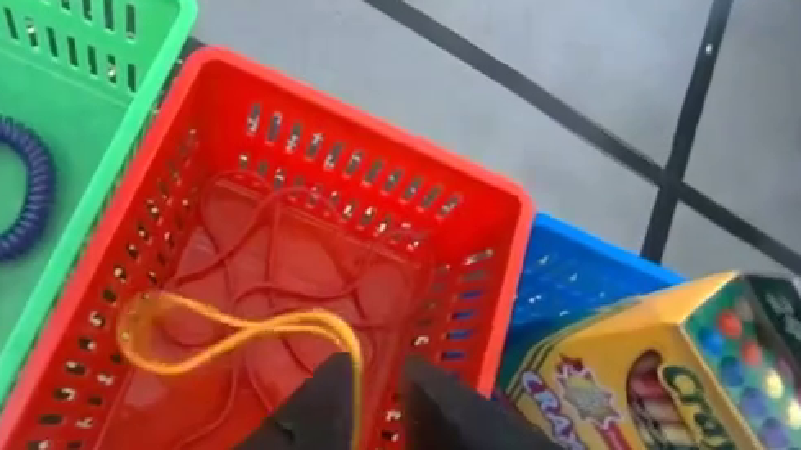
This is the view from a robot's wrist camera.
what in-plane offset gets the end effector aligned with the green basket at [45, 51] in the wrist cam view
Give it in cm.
11.3 cm left, then 6.7 cm up

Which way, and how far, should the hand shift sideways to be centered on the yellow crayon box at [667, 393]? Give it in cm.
7.5 cm right

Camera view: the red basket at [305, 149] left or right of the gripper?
left

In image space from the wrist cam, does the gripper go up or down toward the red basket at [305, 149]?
up

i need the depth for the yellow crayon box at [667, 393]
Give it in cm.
13.6 cm

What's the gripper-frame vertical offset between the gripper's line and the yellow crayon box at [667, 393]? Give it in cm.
1.9 cm down

